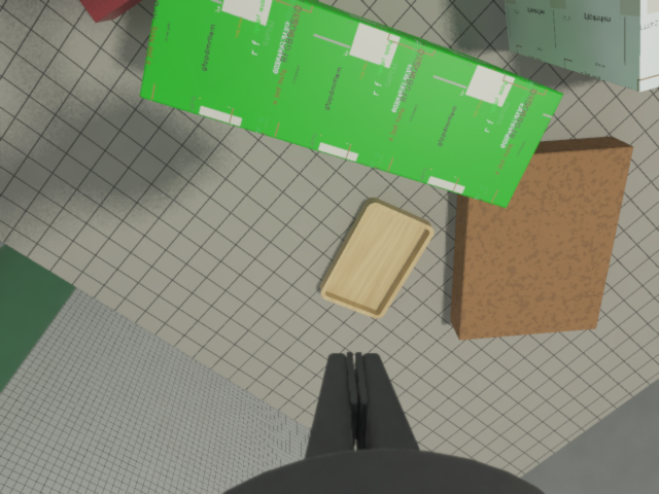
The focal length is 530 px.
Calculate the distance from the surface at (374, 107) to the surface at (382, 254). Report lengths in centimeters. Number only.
19
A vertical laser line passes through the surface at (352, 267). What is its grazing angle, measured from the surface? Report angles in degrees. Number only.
90
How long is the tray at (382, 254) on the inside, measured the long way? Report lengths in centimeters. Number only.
8
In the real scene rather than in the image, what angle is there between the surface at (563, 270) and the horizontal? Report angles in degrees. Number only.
0
